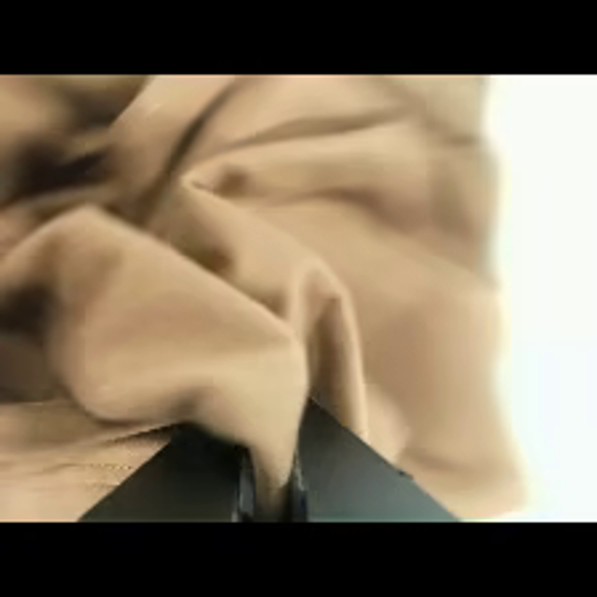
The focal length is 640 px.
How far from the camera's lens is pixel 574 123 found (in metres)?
0.286

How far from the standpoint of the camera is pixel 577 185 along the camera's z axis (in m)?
0.296

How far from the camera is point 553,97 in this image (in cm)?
27.6
